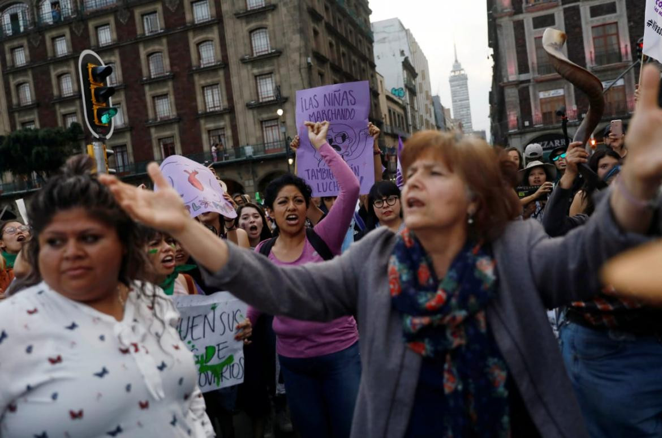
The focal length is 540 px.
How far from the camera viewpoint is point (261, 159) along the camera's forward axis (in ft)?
104

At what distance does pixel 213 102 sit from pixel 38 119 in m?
13.2

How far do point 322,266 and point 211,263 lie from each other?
0.49 meters

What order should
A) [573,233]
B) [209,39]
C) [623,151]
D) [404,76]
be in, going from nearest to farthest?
[573,233], [623,151], [209,39], [404,76]

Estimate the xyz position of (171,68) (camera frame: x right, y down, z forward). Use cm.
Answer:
(-983, -924, 3319)

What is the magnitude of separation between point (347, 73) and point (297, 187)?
36.2 meters

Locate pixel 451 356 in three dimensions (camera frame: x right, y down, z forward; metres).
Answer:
(0.40, 0.46, 1.79)

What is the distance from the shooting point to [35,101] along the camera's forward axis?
3619cm

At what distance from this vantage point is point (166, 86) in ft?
109

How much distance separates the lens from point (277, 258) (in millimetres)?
3551

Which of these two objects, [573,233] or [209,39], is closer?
[573,233]

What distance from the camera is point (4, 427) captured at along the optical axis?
1.68m

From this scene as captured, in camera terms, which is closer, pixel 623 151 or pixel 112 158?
pixel 623 151

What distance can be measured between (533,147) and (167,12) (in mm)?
31440

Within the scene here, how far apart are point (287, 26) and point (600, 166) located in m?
28.7

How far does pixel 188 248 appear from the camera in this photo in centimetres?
169

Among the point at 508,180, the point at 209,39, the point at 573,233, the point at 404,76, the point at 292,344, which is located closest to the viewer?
the point at 573,233

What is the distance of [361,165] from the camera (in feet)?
17.0

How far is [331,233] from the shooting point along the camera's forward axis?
3.46m

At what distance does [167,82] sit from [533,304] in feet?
113

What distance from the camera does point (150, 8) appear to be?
110ft

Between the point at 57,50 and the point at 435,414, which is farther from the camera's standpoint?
the point at 57,50

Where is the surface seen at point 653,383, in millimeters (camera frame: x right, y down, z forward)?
(1447, 737, 2420)
